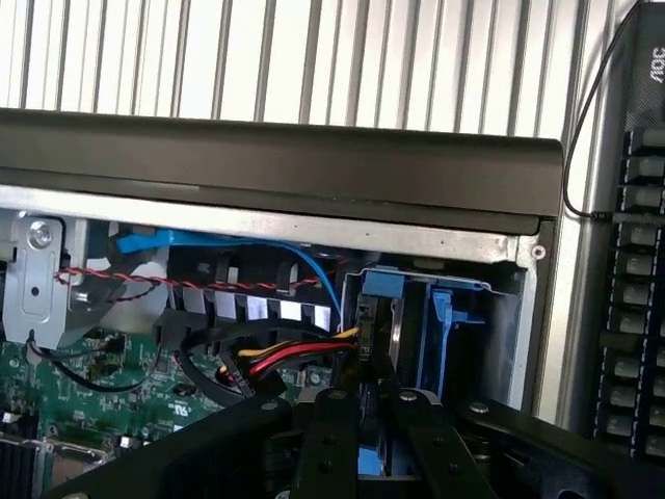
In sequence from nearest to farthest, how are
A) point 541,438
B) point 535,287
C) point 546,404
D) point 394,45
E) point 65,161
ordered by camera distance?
1. point 541,438
2. point 535,287
3. point 65,161
4. point 546,404
5. point 394,45

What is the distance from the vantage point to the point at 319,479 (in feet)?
0.236

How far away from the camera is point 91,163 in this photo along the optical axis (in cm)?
17.9

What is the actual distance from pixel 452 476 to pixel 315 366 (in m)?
0.251

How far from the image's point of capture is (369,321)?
0.174m

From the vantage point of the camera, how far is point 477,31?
12.48 inches

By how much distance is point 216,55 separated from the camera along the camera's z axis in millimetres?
356

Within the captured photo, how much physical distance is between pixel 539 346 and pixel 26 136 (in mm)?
237

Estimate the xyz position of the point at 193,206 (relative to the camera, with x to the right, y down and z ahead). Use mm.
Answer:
(-58, -20, 171)

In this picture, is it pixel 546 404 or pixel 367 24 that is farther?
pixel 367 24

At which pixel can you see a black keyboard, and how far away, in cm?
(634, 208), 26.6 cm

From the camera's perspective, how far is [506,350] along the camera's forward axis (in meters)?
0.184

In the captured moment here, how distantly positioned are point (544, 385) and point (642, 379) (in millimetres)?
59

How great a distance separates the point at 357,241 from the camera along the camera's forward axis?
15.7 centimetres

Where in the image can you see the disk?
[373,460]

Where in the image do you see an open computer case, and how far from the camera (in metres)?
(313, 156), 0.160 metres

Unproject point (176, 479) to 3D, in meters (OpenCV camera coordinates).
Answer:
(-0.030, 0.043, 0.078)

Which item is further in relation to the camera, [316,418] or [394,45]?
[394,45]

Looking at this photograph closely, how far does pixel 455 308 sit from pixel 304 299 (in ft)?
0.271

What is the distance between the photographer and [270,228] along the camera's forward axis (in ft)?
0.540
